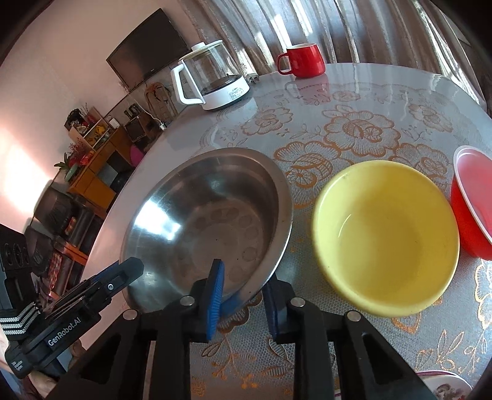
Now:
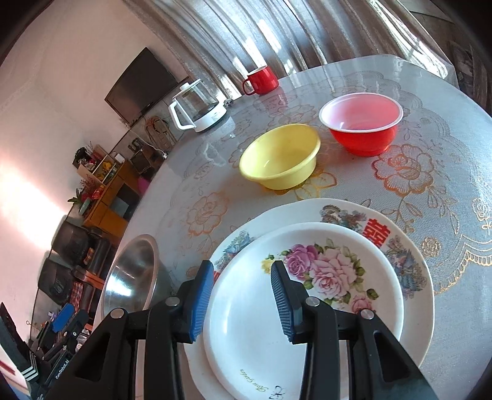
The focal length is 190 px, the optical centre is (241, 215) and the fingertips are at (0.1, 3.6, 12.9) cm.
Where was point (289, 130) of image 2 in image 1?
[392, 172]
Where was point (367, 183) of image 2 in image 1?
[465, 304]
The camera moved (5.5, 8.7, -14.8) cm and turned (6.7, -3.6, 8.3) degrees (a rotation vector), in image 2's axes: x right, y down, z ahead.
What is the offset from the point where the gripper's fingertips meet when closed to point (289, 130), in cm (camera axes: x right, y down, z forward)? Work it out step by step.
Match in image 1: (392, 172)
Lens distortion: too large to triangulate
Depth ≈ 25.5 cm
Right of the camera ≈ 7.1 cm
Down from the camera ≈ -12.5 cm
From the fingertips = (right, down, depth) − fingertips = (7.1, -12.5, 25.5) − (0.1, 3.6, 12.9) = (7.0, -16.1, 12.6) cm
Between the fingers? no
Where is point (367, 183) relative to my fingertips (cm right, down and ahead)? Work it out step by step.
Match in image 1: (465, 304)
Lens distortion: too large to triangulate
Depth ≈ 18.0 cm
Right of the camera ≈ 14.3 cm
Down from the camera ≈ -3.6 cm
From the fingertips = (right, down, depth) − fingertips = (14.3, -3.6, 18.0) − (0.1, 3.6, 12.9) = (14.2, -7.2, 5.1) cm
Between the fingers? no
